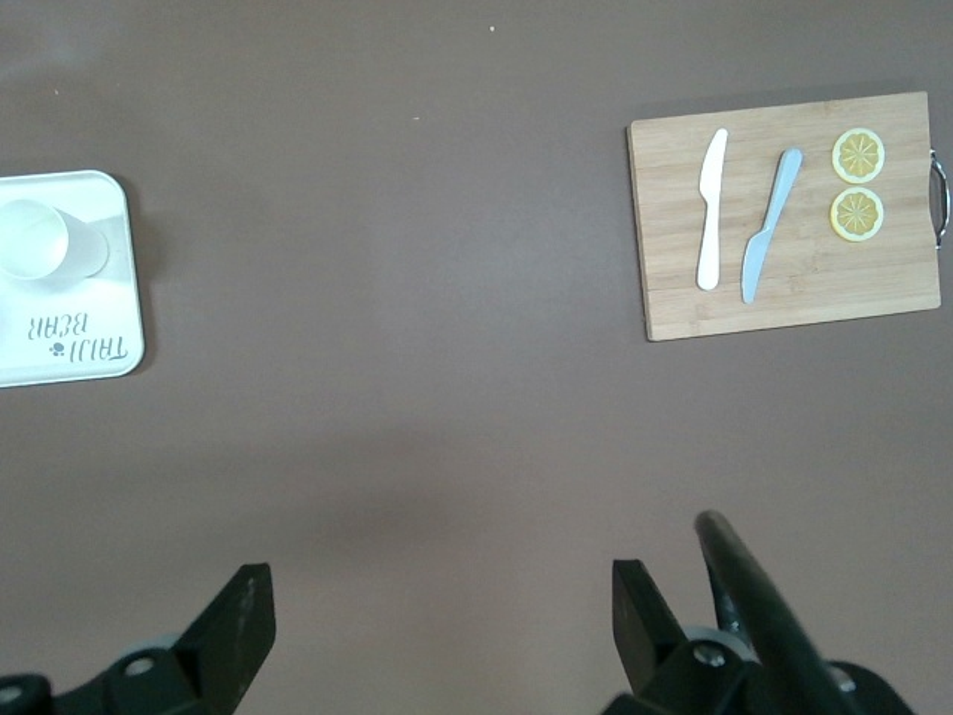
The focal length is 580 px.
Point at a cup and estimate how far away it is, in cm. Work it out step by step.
Pixel: (37, 240)
Opposite edges: (54, 207), (54, 277)
Size in pixels = 277 - 207 = 70 px
Physical size ≈ 6.8 cm
Depth = focal length · physical size / size in pixels = 580 · 6.8 / 70 = 56.3 cm
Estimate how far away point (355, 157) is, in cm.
62.2
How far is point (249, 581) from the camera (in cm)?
13.5
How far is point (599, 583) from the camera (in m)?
0.650
